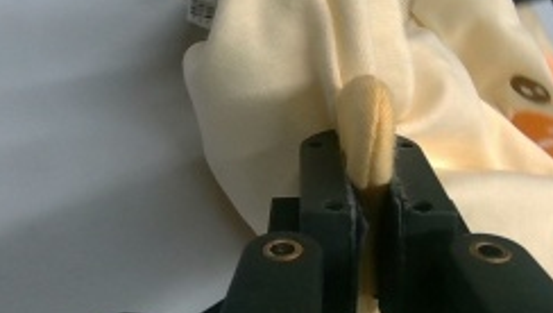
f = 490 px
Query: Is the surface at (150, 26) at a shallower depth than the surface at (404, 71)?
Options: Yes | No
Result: No
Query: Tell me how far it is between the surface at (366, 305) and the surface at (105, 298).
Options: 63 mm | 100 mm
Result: 63 mm
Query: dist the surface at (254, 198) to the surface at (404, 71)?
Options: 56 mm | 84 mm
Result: 56 mm
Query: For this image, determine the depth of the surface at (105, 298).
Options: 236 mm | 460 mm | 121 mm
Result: 121 mm
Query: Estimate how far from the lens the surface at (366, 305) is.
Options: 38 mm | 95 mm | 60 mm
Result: 95 mm
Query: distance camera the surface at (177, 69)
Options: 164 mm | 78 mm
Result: 164 mm
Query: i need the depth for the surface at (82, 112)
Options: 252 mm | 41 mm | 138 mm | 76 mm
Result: 138 mm
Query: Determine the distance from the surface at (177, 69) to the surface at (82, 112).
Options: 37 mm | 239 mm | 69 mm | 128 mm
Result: 37 mm
